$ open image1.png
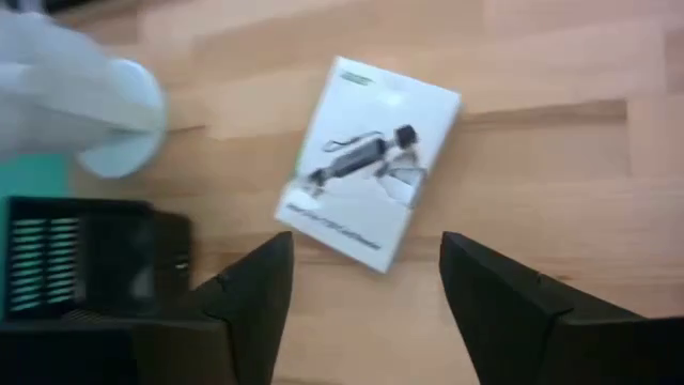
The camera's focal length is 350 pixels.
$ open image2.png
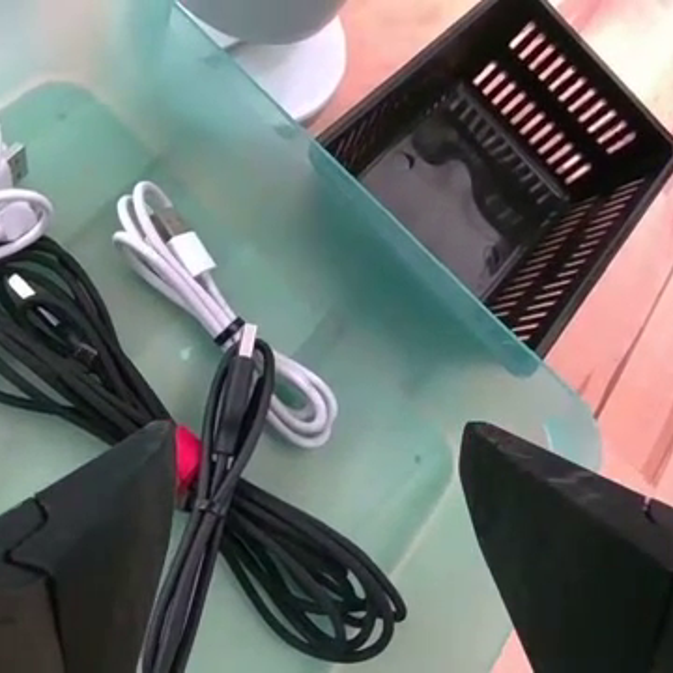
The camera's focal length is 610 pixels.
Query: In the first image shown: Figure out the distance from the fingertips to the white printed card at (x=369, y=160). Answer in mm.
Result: roughly 122 millimetres
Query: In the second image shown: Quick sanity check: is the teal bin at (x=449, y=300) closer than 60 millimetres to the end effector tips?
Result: no
